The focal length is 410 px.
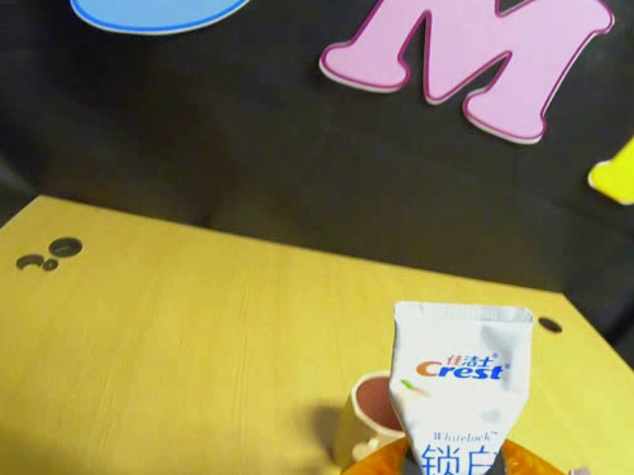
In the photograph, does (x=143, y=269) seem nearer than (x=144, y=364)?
No

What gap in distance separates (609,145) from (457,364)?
0.65 m

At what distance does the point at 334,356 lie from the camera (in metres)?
0.48

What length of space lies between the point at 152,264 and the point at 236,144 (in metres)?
0.22

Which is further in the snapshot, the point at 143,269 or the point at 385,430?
the point at 143,269

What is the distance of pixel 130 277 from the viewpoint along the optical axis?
0.52 m

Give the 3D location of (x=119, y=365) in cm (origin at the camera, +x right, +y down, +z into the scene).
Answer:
(-22.5, 14.2, 38.2)

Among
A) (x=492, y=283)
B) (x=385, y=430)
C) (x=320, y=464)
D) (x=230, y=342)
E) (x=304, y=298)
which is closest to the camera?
(x=385, y=430)

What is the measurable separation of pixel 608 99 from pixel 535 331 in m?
0.48

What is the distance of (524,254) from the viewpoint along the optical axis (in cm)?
69.5

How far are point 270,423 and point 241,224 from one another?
0.37 m

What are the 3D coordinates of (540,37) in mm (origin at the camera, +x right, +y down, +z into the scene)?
(279, -332, 441)

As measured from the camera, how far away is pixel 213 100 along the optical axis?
51.2cm

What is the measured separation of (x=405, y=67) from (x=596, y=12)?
31.0cm

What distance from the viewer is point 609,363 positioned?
569mm

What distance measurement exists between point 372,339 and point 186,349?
0.25m

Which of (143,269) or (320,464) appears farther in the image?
(143,269)

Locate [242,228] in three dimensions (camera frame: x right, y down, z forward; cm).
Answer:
(-12.3, -1.8, 65.4)

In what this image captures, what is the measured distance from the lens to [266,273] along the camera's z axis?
0.61 m

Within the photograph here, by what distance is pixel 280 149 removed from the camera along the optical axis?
0.57 meters

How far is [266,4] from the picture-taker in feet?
1.40

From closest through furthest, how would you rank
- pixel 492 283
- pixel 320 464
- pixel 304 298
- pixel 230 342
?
pixel 320 464
pixel 230 342
pixel 304 298
pixel 492 283

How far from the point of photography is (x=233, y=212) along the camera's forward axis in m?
0.64
